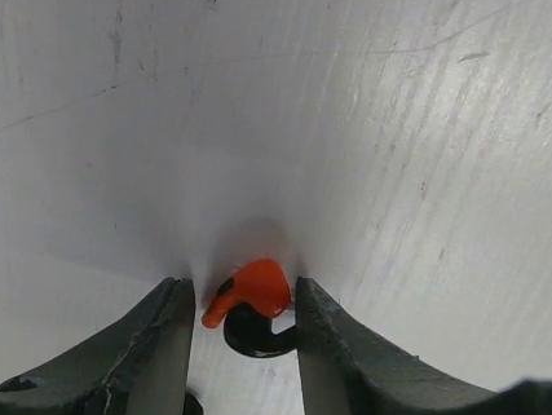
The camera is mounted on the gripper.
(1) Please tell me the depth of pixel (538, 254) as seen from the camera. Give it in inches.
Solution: approx. 5.7 in
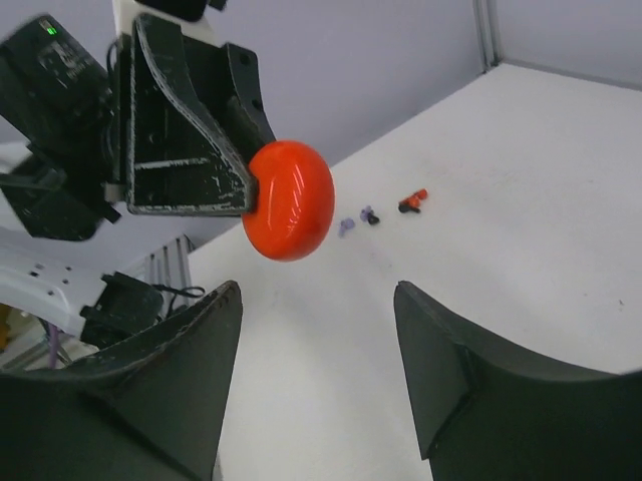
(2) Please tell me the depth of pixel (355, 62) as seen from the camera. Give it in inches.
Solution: approx. 28.3 in
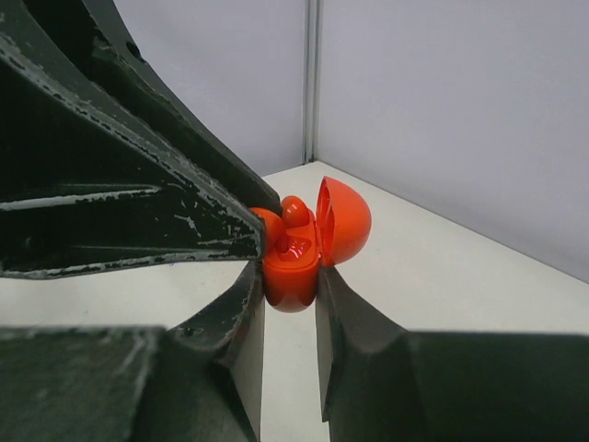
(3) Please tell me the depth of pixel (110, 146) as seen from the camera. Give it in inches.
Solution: approx. 3.8 in
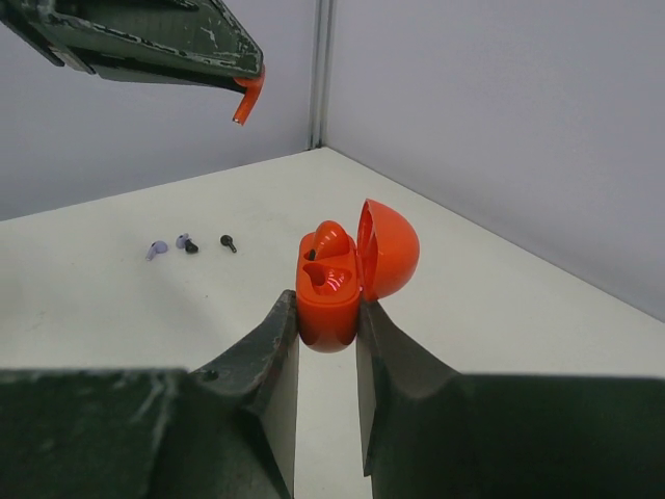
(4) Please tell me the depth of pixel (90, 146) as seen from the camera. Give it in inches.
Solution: approx. 25.1 in
